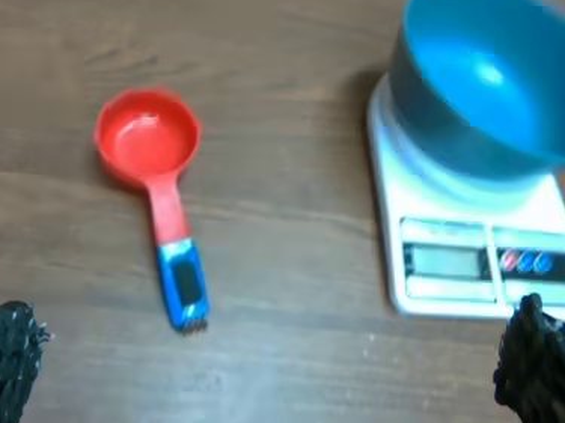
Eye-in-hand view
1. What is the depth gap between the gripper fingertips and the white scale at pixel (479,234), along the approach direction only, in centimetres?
21.6 centimetres
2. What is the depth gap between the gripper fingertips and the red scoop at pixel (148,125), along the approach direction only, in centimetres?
23.6 centimetres
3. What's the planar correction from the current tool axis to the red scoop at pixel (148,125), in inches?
3.5 inches to the left / 2.1 inches down
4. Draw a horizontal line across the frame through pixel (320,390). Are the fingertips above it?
yes
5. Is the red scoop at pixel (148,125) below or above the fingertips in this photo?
above
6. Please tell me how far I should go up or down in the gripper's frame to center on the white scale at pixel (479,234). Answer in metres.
0.128 metres down
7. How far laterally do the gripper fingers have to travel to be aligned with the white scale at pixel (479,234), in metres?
0.142 metres to the right
